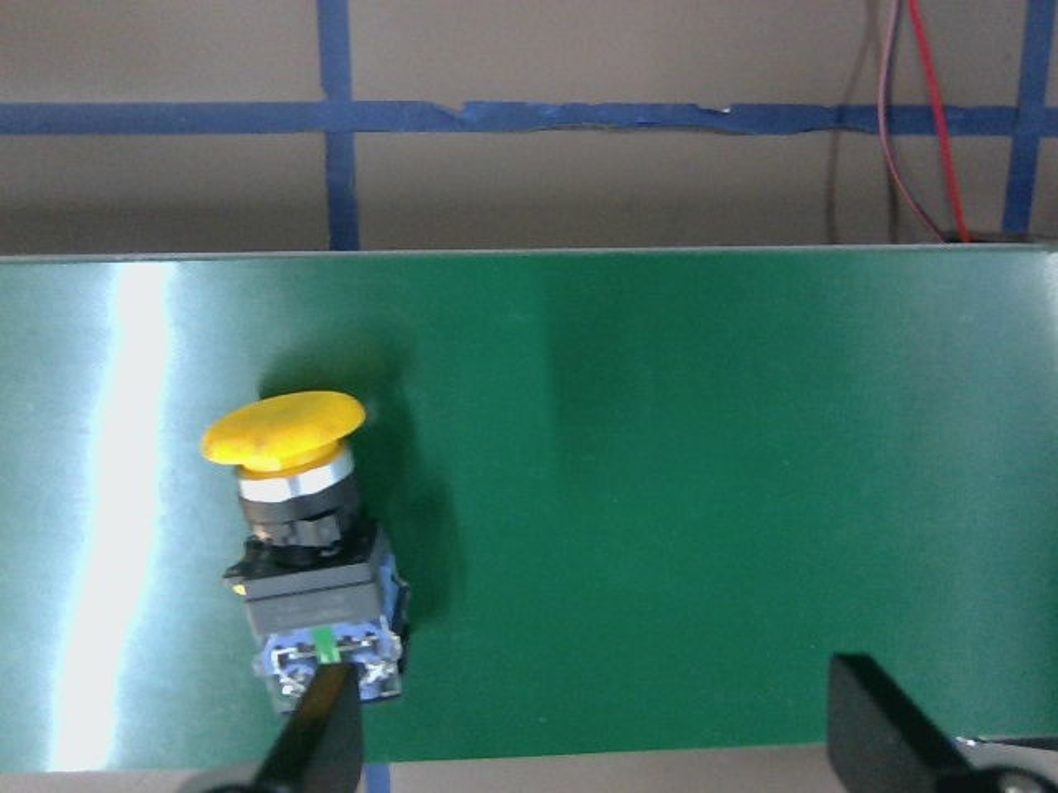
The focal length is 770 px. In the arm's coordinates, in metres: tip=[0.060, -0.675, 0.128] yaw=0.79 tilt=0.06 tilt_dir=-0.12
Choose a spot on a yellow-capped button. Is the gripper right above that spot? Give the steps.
Yellow-capped button: at (285, 433)
Going straight down, the gripper lands at: (565, 562)
Offset right in the picture ≈ -0.070 m
Offset up in the picture ≈ 0.045 m
Picture right, in the arm's axes = (cos(yaw), sin(yaw)) = (cos(0.79), sin(0.79)) = (0.704, 0.710)
Picture up, in the arm's axes = (-sin(yaw), cos(yaw)) = (-0.710, 0.704)
Move = offset right × picture right + offset up × picture up = -0.070 × (0.704, 0.710) + 0.045 × (-0.710, 0.704) = (-0.081, -0.018) m
Target = tip + move = (0.060, -0.675) + (-0.081, -0.018) = (-0.021, -0.693) m
Distance to move = √((-0.081)² + (-0.018)²) = 0.083 m
Lined up (within 0.02 m)? 0.083 ≥ 0.02, so no
